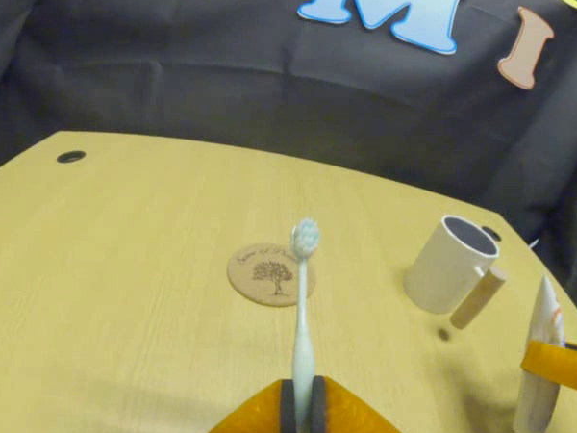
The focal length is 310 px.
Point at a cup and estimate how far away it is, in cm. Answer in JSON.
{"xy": [447, 263], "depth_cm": 32.5}
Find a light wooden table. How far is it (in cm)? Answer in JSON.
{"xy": [72, 309], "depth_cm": 22.9}
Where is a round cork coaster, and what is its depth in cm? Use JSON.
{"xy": [267, 273], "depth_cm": 34.4}
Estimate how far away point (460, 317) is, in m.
0.306
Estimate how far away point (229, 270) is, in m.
0.328
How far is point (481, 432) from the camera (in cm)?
23.1
